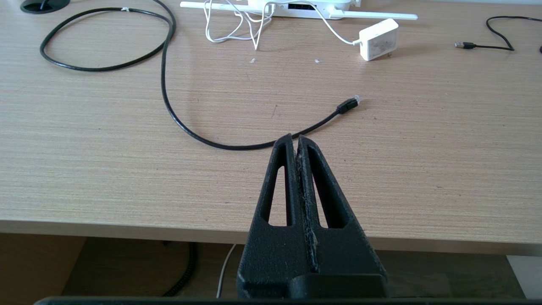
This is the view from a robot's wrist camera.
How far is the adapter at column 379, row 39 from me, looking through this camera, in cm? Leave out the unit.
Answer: 43.5
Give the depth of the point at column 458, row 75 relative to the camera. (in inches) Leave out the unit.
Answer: 17.3
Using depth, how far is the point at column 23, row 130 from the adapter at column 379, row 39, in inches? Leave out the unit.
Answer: 20.4
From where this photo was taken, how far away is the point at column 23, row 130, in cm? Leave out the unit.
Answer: 34.3
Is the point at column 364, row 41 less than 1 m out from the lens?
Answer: Yes.
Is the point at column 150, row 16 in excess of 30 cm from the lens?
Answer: Yes.
